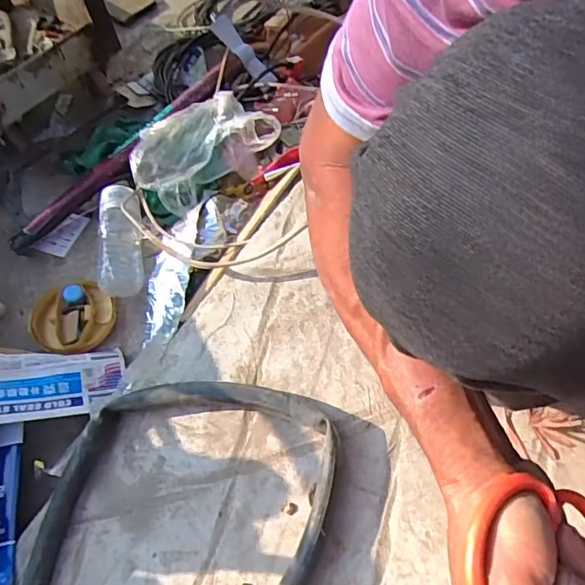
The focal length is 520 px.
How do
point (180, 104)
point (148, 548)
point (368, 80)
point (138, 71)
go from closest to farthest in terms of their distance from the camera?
point (368, 80) < point (148, 548) < point (180, 104) < point (138, 71)

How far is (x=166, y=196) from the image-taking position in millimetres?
843

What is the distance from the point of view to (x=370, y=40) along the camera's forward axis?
0.928ft

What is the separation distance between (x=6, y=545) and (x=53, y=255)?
18.28 inches

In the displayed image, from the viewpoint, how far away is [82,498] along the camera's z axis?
1.965ft

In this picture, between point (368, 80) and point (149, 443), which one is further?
point (149, 443)

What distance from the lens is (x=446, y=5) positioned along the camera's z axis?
23.2cm

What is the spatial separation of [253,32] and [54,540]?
1.00 m

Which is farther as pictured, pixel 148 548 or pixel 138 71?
pixel 138 71

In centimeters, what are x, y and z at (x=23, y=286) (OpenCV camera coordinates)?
(-44.7, -0.9, 85.9)

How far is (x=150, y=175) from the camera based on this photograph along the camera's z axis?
0.86 metres

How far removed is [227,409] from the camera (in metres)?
0.57

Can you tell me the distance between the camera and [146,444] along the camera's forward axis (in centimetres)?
58.5

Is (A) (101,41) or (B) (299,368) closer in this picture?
(B) (299,368)

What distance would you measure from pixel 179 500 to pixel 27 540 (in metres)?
0.20

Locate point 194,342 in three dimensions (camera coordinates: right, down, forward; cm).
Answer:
(-11.8, 6.1, 62.4)

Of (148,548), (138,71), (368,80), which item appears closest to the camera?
(368,80)

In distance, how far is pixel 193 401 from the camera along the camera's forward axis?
58.4 cm

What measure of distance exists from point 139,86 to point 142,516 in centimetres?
85.3

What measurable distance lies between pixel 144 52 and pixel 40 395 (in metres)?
0.81

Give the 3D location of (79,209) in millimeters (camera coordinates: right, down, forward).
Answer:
(-376, -146, 915)

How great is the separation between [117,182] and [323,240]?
1.974ft

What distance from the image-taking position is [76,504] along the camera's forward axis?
600 mm
